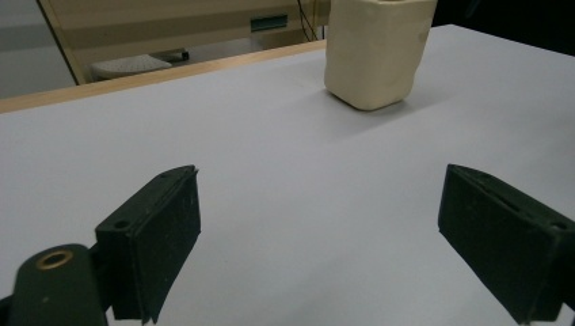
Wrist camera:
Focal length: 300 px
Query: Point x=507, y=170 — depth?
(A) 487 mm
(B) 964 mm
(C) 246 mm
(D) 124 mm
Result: C
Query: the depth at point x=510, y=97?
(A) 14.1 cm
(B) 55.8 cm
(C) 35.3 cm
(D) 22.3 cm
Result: C
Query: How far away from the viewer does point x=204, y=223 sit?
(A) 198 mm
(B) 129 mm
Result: A
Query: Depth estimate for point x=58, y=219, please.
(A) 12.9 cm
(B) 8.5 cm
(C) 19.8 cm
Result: C
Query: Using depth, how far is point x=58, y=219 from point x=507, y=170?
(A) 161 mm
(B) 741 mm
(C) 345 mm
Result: C
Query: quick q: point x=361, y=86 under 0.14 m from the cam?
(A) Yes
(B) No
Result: B
